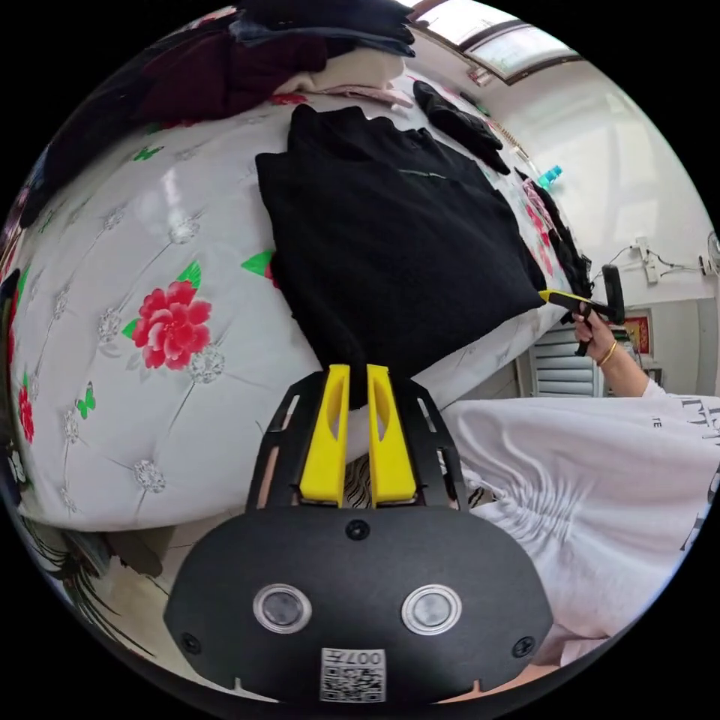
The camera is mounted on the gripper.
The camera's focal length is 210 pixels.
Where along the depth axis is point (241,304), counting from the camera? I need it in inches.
Roughly 7.3 inches

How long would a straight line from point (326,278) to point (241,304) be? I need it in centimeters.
Roughly 8.9 centimeters

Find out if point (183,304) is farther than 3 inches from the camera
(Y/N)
Y

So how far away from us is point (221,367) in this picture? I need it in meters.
Roughly 0.173 meters

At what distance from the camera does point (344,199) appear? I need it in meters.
Roughly 0.198 meters

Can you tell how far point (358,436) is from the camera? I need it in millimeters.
Roughly 219 millimeters

